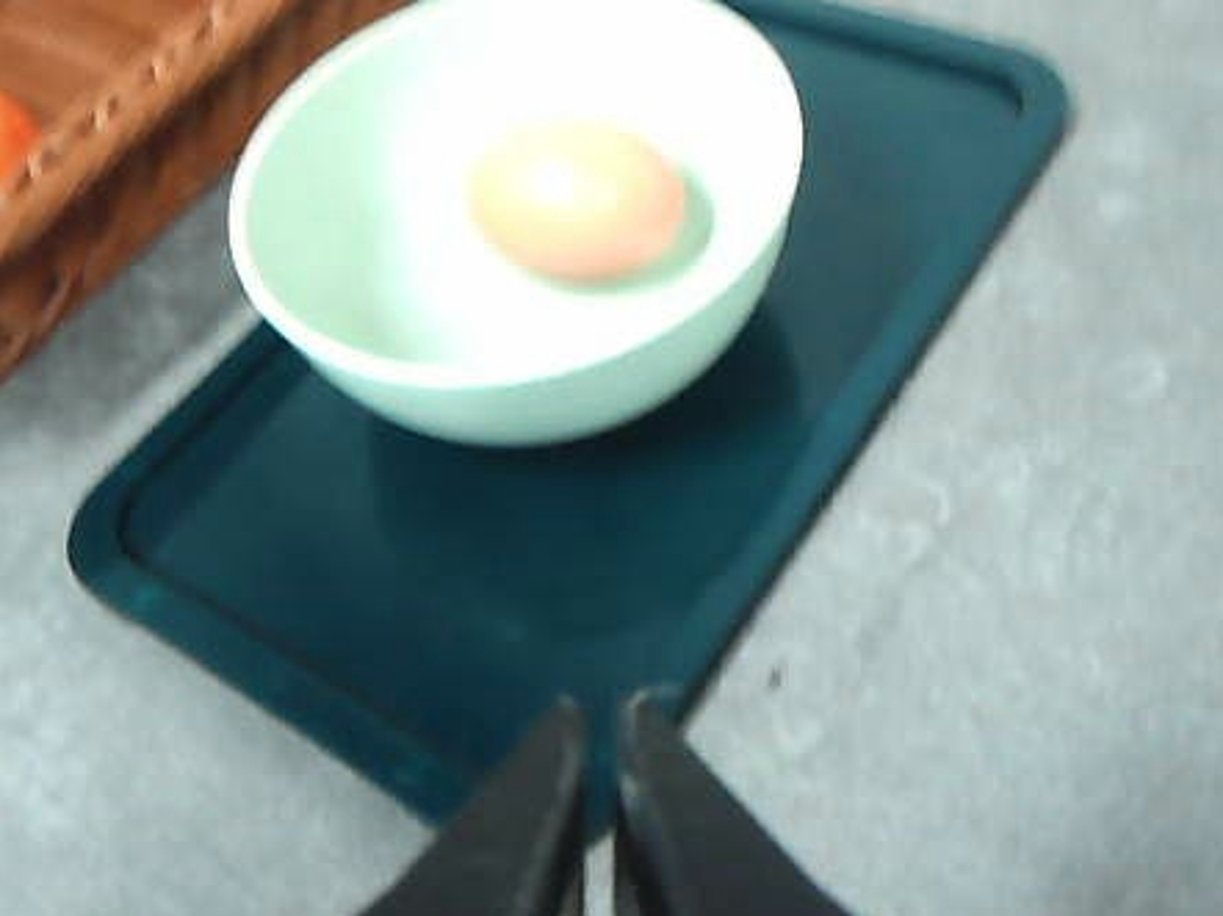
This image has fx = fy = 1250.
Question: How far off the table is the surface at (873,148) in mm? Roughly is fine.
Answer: 0

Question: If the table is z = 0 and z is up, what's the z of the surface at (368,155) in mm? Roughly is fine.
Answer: 43

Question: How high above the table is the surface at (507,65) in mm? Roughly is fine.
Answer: 46

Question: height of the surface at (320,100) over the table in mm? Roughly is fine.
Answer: 60

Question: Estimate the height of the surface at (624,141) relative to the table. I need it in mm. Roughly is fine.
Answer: 40

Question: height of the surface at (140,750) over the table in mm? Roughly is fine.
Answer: 0

